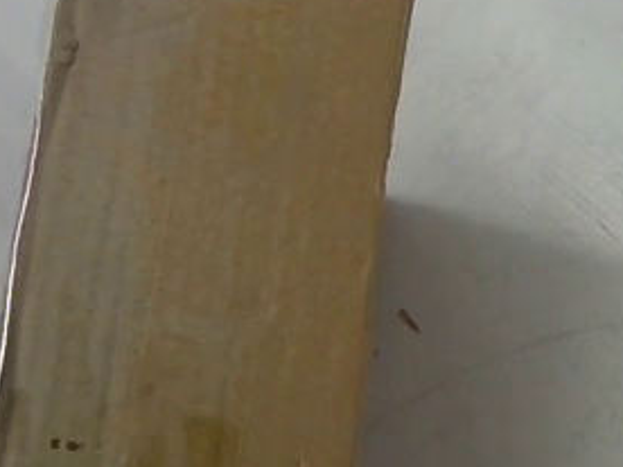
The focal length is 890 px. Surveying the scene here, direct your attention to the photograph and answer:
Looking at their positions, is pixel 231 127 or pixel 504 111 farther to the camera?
pixel 504 111

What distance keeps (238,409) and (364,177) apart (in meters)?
0.056

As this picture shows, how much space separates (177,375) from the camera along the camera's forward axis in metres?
0.188

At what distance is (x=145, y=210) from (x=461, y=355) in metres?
0.144

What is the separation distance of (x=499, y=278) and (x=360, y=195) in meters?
0.122

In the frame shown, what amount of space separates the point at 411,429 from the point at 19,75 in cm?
28.4

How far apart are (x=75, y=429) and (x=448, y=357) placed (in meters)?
0.150

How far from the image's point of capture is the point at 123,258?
193 millimetres

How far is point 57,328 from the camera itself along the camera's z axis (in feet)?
0.630

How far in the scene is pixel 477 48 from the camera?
13.07 inches

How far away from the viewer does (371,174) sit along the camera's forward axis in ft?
0.637

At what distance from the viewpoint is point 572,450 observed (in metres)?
0.270

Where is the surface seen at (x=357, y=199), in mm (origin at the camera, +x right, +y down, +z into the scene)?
(10, -7, 193)

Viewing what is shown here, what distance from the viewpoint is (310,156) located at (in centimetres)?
19.5

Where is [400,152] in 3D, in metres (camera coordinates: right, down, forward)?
(0.034, -0.030, 0.338)

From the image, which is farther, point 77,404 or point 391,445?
point 391,445

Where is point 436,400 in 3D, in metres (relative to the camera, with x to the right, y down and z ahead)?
(0.043, 0.058, 0.301)

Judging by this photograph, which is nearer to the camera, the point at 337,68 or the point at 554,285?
the point at 337,68

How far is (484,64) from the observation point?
1.077ft

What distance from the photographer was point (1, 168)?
0.461 meters

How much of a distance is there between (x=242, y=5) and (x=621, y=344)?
15.6cm
